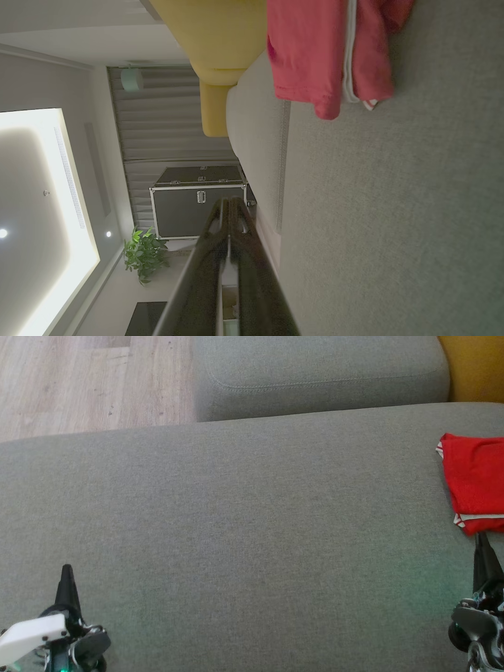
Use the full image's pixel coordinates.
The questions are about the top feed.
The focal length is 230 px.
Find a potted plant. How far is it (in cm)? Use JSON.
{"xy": [142, 254], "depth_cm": 327.0}
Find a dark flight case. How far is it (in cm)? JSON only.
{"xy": [198, 200], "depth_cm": 280.3}
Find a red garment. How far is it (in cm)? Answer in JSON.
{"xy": [324, 51], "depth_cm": 15.2}
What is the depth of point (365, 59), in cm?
13.6
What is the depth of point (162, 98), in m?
3.444
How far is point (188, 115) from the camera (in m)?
3.520
